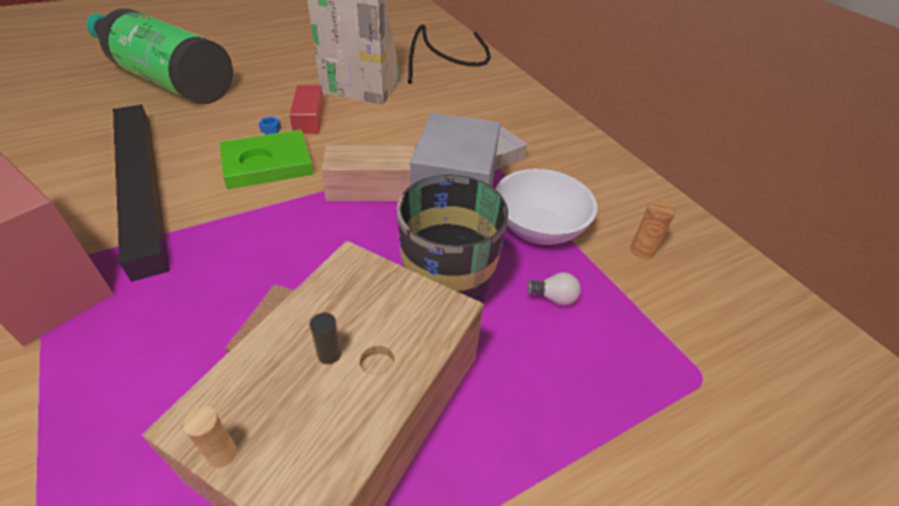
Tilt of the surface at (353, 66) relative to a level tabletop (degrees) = 90
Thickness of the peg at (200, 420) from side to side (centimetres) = 1.3
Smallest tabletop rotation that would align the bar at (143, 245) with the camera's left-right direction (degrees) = 64
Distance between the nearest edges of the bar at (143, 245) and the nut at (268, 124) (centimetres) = 10.3
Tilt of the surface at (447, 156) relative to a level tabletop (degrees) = 0
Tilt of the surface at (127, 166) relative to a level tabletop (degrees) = 0
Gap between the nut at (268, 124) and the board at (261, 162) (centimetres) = 2.3
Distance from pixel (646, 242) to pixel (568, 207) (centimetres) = 7.4
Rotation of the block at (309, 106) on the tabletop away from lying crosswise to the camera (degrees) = 85
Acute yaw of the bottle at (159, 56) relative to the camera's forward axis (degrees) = 60
